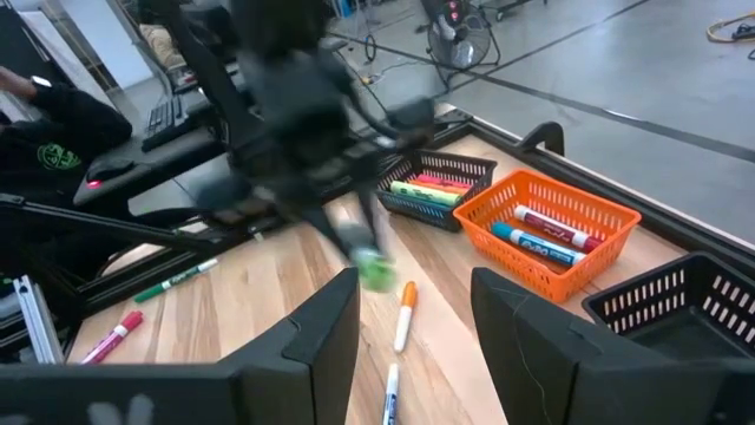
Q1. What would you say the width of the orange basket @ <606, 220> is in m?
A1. Roughly 0.152 m

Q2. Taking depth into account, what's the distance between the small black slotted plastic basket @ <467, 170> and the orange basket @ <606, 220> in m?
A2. Roughly 0.201 m

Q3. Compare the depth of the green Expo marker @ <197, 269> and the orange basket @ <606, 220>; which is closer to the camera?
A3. The orange basket

